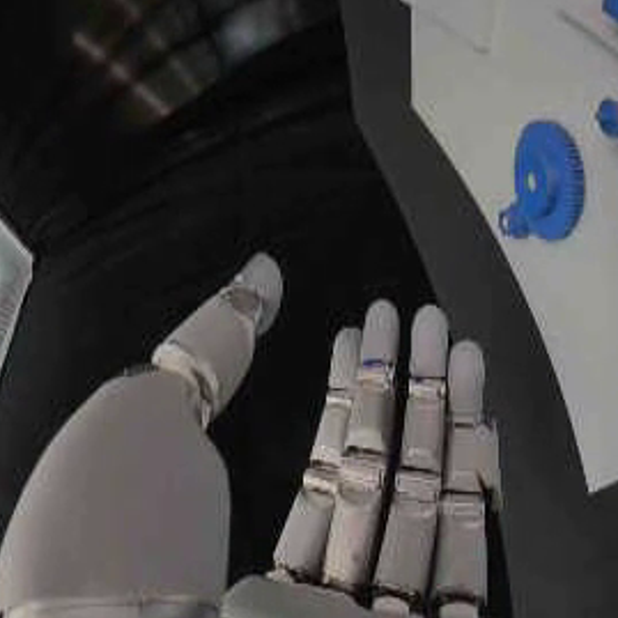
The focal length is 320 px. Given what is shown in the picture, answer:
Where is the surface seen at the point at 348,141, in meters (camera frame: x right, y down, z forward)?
(0.135, -0.443, 0.998)

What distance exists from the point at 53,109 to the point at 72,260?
551 millimetres

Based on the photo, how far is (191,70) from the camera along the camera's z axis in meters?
1.000

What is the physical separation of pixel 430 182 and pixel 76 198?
157.1 cm

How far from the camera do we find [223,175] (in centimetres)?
109.1

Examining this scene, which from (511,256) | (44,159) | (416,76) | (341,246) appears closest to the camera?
(511,256)

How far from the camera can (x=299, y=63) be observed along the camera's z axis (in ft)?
3.478

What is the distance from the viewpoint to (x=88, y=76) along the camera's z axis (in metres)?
0.888

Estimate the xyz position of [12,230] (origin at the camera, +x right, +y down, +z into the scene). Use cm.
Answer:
(-159.2, -46.0, 122.5)

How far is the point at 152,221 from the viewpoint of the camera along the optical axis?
108.3cm

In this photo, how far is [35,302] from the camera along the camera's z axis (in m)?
1.125

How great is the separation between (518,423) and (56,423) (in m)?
1.156

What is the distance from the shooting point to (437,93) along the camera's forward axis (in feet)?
0.999

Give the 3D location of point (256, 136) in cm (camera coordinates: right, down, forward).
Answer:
(-18.7, -54.3, 116.0)

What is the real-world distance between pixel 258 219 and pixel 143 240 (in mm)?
462

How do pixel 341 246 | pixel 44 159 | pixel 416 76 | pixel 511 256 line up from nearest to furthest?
1. pixel 511 256
2. pixel 416 76
3. pixel 341 246
4. pixel 44 159

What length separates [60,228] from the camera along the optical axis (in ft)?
4.393

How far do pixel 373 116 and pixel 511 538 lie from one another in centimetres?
60.5

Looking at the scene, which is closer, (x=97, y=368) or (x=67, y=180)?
(x=97, y=368)

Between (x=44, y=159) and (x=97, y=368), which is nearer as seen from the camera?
(x=97, y=368)

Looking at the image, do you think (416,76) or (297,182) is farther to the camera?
(297,182)

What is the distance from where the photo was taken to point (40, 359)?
3.048 feet

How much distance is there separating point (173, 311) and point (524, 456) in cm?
85.2
